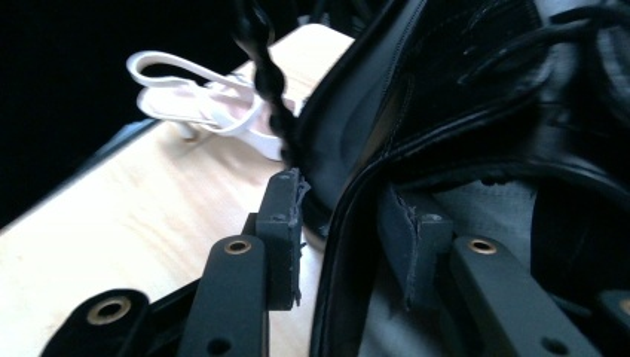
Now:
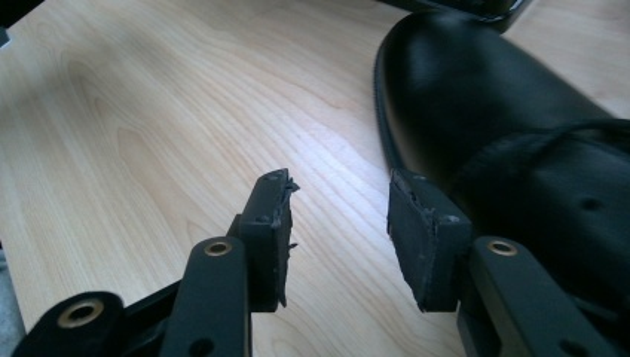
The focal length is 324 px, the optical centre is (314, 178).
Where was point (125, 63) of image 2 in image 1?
out of view
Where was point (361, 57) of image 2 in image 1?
out of view
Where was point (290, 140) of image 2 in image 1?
out of view
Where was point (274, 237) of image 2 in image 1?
on the gripper
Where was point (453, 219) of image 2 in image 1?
on the gripper
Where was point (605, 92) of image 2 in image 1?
out of view
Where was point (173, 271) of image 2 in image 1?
out of view
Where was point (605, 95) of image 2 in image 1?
out of view
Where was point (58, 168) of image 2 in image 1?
out of view
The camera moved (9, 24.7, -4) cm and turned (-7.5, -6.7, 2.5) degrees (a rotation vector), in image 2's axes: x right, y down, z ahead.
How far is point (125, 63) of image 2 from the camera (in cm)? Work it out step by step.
Match in image 1: out of view, so can't triangulate
Estimated depth ≈ 32.3 cm
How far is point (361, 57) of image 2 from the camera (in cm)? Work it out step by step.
Match in image 1: out of view, so can't triangulate
Estimated depth ≈ 24.2 cm
